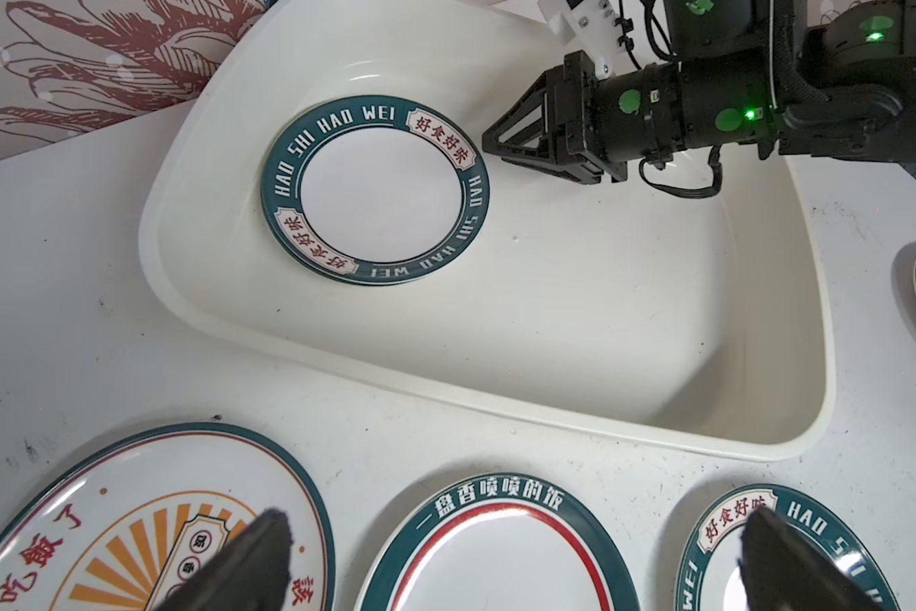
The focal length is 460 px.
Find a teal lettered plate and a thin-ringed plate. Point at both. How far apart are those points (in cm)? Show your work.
Teal lettered plate: pixel (374, 169), depth ≈ 40.9 cm
Thin-ringed plate: pixel (497, 598), depth ≈ 29.3 cm
Offset in the image plane ≈ 29.8 cm
Depth offset = 40.9 − 29.3 = 11.6 cm
Straight-line distance = √(offset in the image plane² + depth offset²) = √(29.8² + 11.6²) = 32.0 cm
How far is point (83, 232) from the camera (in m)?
0.342
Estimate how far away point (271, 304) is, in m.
0.346
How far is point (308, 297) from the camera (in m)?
0.354
